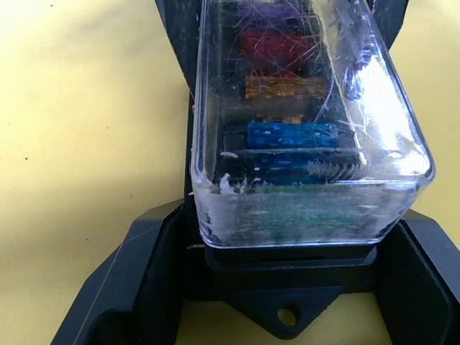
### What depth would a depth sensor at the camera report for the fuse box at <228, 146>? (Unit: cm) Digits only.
6.2

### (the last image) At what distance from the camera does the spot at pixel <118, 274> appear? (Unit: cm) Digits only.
6.2

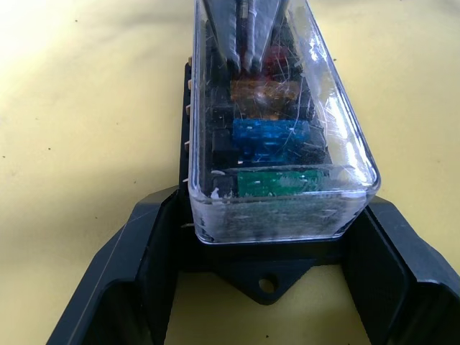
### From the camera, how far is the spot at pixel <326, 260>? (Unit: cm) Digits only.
7.9

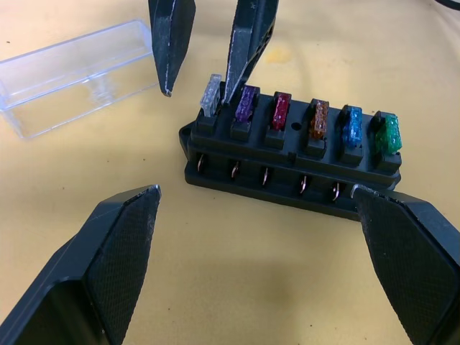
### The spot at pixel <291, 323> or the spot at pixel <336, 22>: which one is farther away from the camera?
spot at pixel <336, 22>

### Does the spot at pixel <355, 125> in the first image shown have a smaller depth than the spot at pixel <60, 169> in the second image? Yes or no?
Yes

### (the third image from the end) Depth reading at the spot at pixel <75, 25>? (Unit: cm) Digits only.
16.2

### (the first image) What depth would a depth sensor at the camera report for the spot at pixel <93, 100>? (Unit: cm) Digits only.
12.9

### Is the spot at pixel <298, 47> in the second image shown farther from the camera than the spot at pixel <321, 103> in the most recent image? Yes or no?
No

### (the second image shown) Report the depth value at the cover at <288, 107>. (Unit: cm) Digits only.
8.1

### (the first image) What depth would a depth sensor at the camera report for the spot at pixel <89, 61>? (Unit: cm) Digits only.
14.4

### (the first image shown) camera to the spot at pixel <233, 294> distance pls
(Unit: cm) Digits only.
7.5

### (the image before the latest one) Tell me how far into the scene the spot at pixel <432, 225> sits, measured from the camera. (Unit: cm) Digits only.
9.4

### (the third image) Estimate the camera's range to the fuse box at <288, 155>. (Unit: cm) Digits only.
12.5

